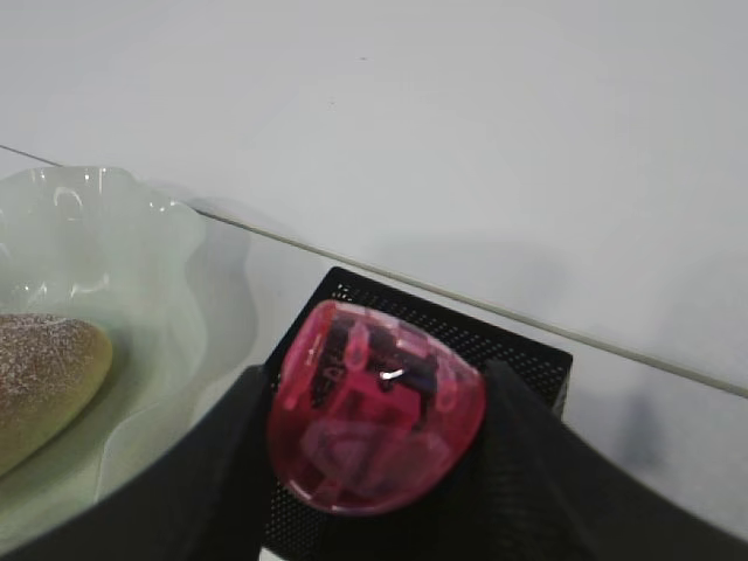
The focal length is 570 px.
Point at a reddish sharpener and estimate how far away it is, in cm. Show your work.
Pixel: (378, 409)
Edges: (323, 510), (414, 327)
Size in pixels = √((414 − 323)² + (510 − 327)²) = 204 px
Real size ≈ 4.0 cm
Depth = focal length × real size ÷ size in pixels = 570 × 4.0 ÷ 204 = 11.2 cm
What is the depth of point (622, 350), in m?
0.249
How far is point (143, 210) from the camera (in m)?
0.299
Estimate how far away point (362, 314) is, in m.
0.105
